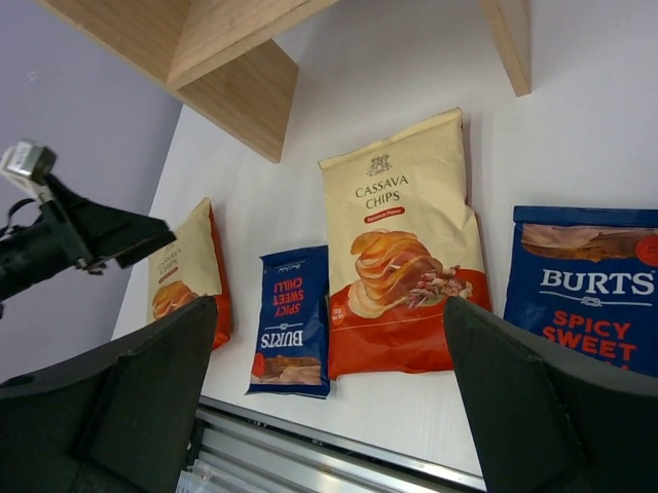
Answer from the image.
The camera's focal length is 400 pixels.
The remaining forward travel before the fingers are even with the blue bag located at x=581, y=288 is 10.9 cm.
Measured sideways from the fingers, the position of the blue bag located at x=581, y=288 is 20.9 cm to the right.
